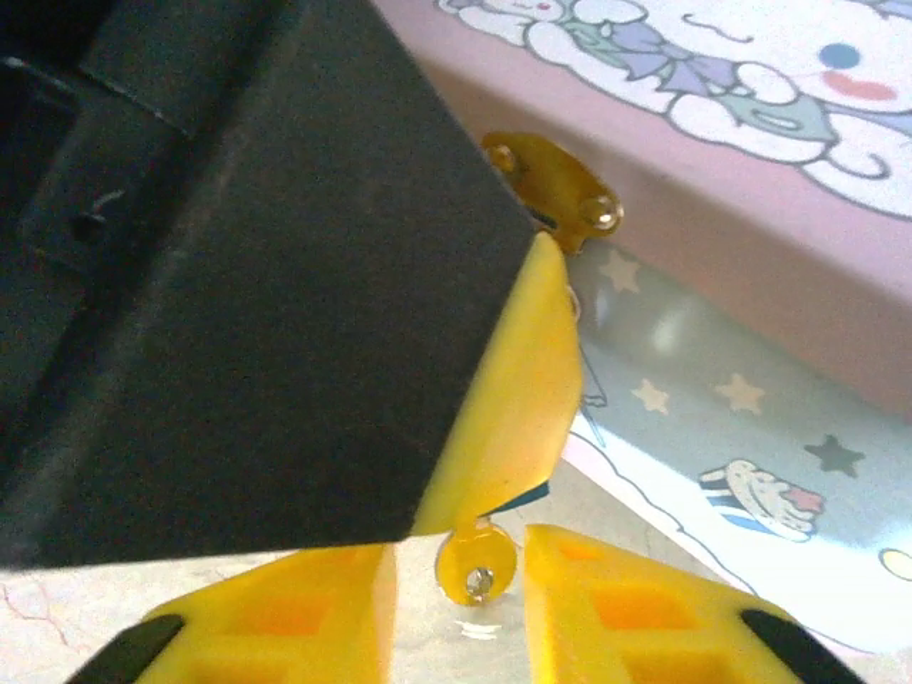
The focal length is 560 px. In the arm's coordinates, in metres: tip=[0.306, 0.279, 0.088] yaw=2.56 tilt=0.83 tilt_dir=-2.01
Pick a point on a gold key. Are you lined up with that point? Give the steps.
Gold key: pixel (473, 572)
Spot straight below the gripper: (458, 555)
Error right in the image ≈ 0.002 m
Error up in the image ≈ -0.002 m
Image right, in the arm's axes = (cos(yaw), sin(yaw)) = (cos(2.56), sin(2.56)) = (-0.836, 0.549)
Image up, in the arm's axes = (-sin(yaw), cos(yaw)) = (-0.549, -0.836)
Move = error right × image right + error up × image up = 0.002 × (-0.836, 0.549) + (-0.002) × (-0.549, -0.836) = (-0.001, 0.003) m
Goal = tip + move = (0.306, 0.279) + (-0.001, 0.003) = (0.305, 0.282) m
Length of the move = √((-0.001)² + 0.003²) = 0.003 m
Lined up (within 0.02 m)? 0.003 < 0.02, so yes
